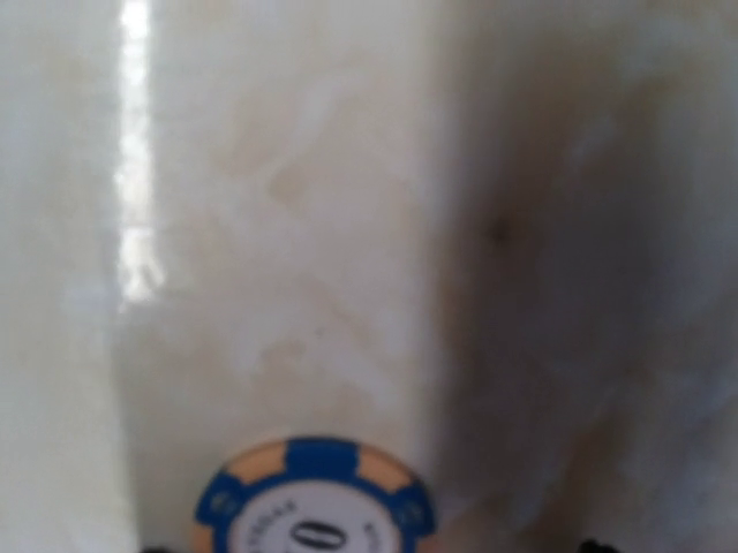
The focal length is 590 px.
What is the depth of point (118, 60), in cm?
6.9
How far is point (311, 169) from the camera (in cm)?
7.5
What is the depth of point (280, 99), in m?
0.072
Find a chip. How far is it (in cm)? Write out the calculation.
Position in the image: (303, 494)
Opposite edges: (203, 495), (428, 495)
Span in pixels = 428 - 203 = 225 px
Physical span ≈ 3.6 cm
Distance from the camera = focal length × physical span / span in pixels = 590 × 3.6 / 225 = 9.4 cm
